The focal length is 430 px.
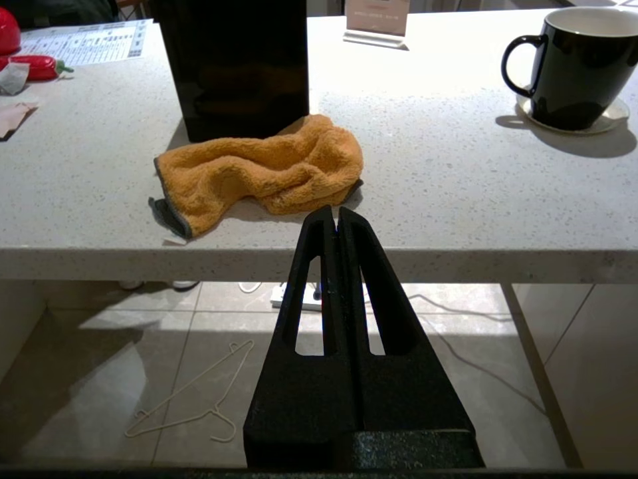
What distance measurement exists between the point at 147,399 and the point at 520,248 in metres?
1.064

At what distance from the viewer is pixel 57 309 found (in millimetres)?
1299

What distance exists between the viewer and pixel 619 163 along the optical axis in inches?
16.18

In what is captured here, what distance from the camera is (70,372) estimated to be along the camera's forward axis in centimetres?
115.1

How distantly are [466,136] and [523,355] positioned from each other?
37.29 inches

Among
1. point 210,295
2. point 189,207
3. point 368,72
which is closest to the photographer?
point 189,207

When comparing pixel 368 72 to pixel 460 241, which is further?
pixel 368 72

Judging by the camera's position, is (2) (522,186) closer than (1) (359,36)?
Yes

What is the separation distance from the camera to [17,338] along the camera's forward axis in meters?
1.163

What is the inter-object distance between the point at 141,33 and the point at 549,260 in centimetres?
73.0

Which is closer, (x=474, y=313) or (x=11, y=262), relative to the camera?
(x=11, y=262)

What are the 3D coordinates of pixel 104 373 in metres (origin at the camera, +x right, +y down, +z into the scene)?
(-0.593, 0.370, 1.152)

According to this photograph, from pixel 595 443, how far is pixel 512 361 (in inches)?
11.03

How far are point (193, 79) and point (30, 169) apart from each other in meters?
0.189

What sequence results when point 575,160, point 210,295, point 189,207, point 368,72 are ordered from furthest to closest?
point 210,295
point 368,72
point 575,160
point 189,207

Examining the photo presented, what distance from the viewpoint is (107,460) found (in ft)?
3.235

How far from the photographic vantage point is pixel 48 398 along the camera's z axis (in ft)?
3.606

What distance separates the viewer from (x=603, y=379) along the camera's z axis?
0.908 metres

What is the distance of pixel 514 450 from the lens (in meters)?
1.026

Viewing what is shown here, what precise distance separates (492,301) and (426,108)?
0.965m

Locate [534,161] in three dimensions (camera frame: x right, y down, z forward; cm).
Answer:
(20.5, -7.4, 41.7)

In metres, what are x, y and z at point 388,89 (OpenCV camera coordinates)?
(0.087, -0.188, 0.545)

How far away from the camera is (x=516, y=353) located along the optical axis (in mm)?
1199
